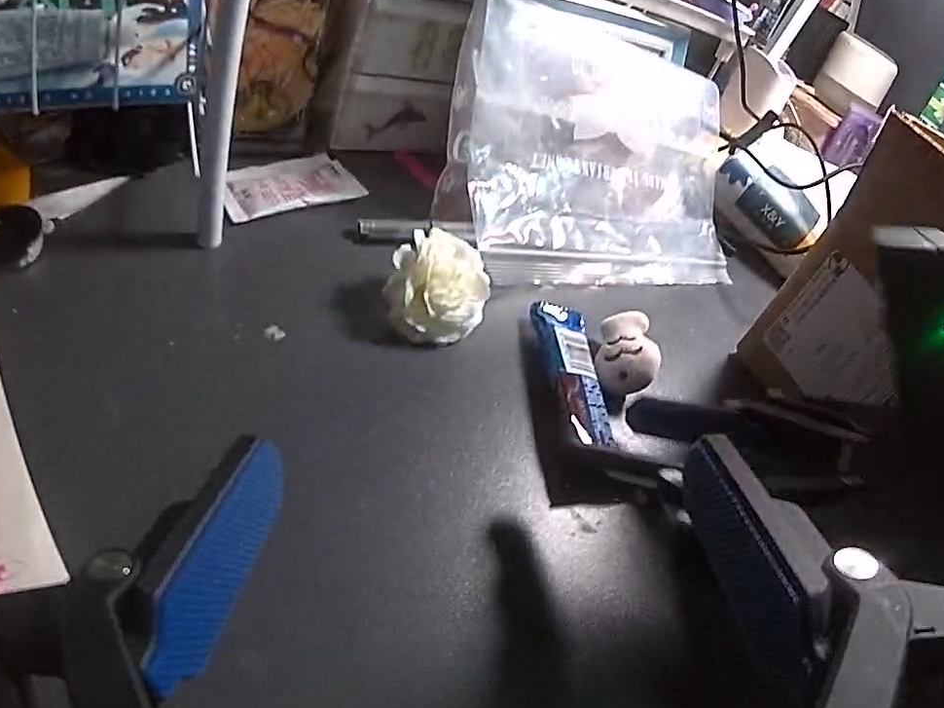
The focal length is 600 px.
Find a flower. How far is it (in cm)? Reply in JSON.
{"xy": [438, 289], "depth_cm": 27.0}
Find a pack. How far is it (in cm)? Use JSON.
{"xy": [569, 372], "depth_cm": 27.2}
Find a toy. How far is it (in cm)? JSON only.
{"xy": [628, 362], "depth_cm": 28.4}
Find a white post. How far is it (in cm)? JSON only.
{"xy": [234, 12], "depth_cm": 20.5}
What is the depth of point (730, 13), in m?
0.414
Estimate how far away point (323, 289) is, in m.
0.284
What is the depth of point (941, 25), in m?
0.540
